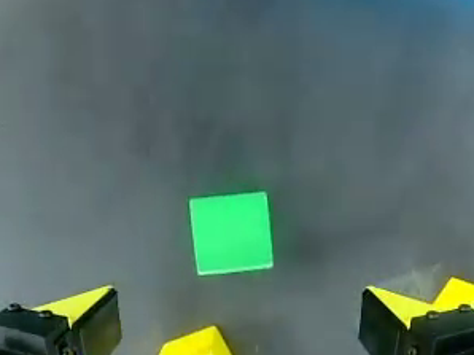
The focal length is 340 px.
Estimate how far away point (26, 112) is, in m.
0.16
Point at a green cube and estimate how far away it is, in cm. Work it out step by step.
Position in the image: (233, 242)
Opposite edges: (193, 237), (269, 230)
Size in the image = √((269 − 193)² + (237 − 230)²) = 76 px
Actual size ≈ 2.9 cm
Distance = focal length × actual size / size in the image = 340 × 2.9 / 76 = 13.0 cm
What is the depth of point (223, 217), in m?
0.12
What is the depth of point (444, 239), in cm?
15.5
